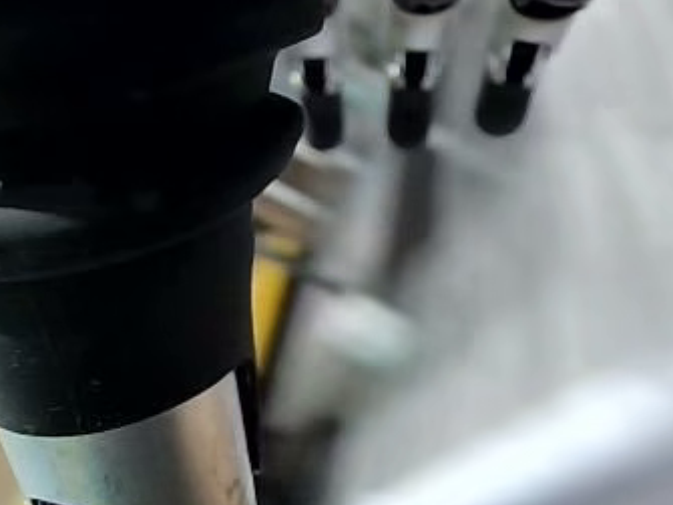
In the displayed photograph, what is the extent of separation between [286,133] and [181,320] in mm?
25

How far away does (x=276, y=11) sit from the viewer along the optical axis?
0.062 m

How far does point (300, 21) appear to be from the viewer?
67 millimetres

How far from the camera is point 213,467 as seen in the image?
0.255 ft

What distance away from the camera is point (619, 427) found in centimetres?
12.3

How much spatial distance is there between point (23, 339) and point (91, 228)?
0.015 metres

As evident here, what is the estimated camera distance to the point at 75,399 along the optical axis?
0.222 ft

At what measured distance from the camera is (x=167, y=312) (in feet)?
0.218

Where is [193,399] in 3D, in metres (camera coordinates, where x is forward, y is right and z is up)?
(0.074, -0.017, -0.018)

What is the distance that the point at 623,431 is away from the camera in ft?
0.401

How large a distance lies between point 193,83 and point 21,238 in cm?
2.2

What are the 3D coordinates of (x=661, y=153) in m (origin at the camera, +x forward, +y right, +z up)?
(0.900, 0.483, 0.147)

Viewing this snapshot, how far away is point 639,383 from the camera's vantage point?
0.402 ft

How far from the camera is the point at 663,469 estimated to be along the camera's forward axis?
0.121 m

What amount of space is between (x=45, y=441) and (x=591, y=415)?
10.6 cm

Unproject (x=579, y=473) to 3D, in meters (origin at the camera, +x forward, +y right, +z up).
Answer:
(0.130, 0.051, -0.046)
